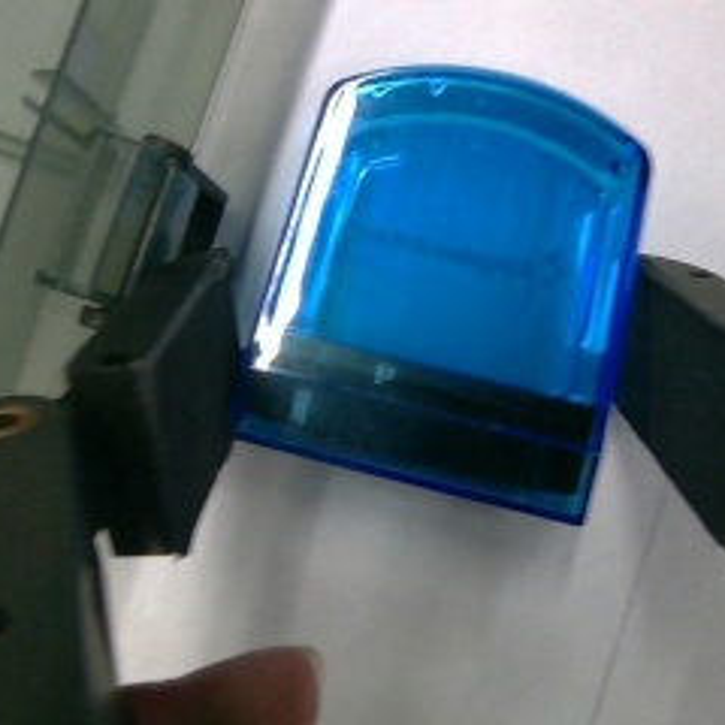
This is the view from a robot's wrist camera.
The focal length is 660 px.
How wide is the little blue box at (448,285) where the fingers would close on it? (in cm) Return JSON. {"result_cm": 4.7}
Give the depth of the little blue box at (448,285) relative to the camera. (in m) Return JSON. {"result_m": 0.091}
